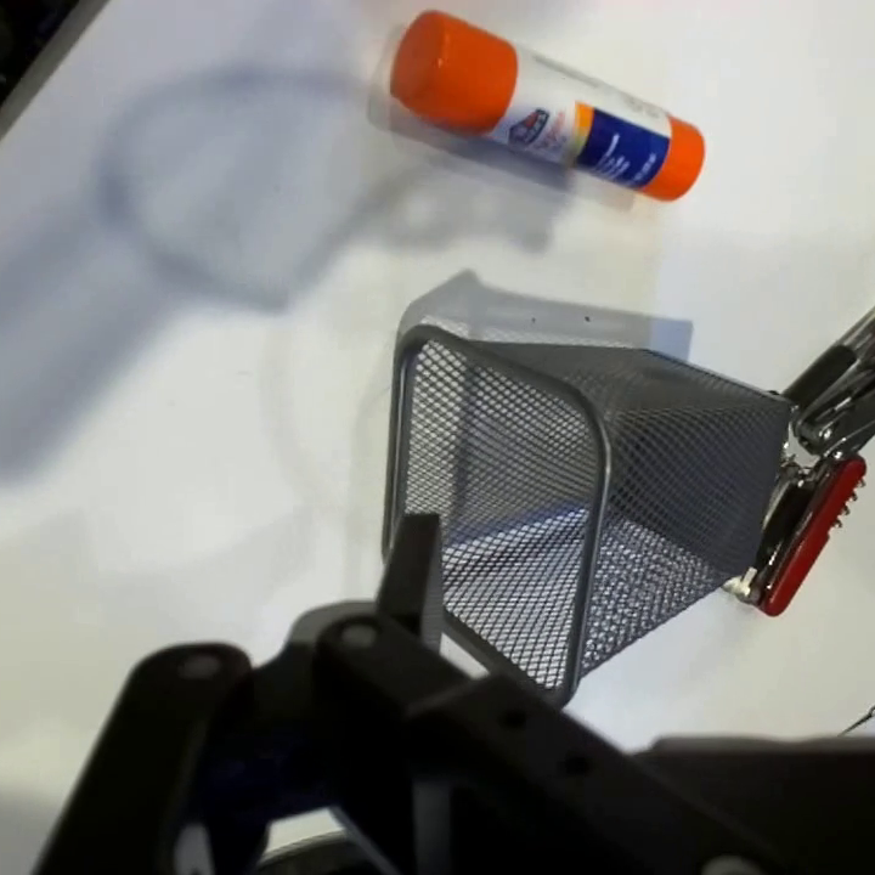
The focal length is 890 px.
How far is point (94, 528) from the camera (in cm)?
26.1
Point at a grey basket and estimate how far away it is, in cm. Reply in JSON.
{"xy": [683, 467], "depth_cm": 26.7}
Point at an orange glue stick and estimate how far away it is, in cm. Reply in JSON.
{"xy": [547, 108], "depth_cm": 26.2}
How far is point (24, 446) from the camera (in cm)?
24.3
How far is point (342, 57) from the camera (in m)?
0.256
